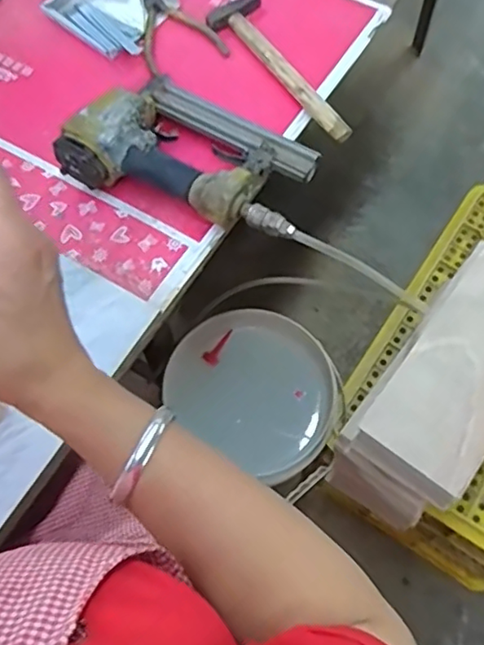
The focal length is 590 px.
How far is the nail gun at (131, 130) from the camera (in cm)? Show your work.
Edge pixels: (65, 121), (316, 169)
Physical size ≈ 26.8 cm
Size in the image = √((316 - 65)² + (169 - 121)²) = 256 px
Distance = focal length × physical size / size in the image = 590 × 26.8 / 256 = 61.8 cm
